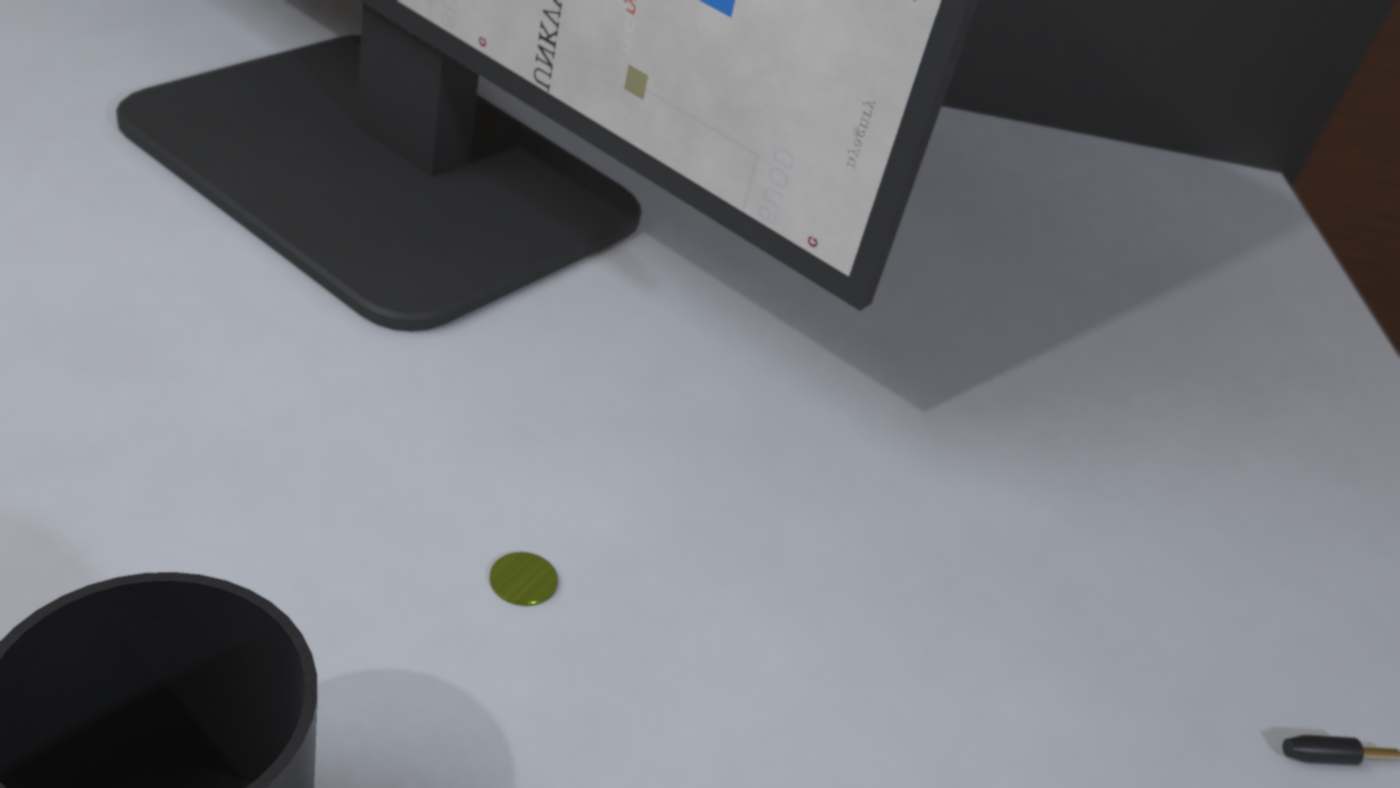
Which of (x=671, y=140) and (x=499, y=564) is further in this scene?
(x=671, y=140)

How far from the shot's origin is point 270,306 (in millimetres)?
565

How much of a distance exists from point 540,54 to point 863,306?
0.573ft

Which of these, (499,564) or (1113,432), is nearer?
(499,564)

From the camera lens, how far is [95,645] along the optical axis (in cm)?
34.4

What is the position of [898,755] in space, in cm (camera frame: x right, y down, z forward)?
(6.7, 12.2, 45.3)

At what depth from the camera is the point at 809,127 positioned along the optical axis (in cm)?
48.3

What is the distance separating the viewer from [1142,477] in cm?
59.8

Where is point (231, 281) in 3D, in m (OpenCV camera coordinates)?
(-0.201, -0.048, 0.572)

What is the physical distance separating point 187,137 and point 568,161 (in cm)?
18.3

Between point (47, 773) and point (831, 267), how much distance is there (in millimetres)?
306

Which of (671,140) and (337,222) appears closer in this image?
(671,140)

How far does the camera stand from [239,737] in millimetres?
379

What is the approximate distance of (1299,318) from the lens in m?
0.74

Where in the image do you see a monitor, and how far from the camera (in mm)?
(518,207), 644 mm

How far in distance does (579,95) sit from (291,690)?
0.29m

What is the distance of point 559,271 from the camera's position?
62.7 centimetres

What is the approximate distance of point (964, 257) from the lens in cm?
71.3
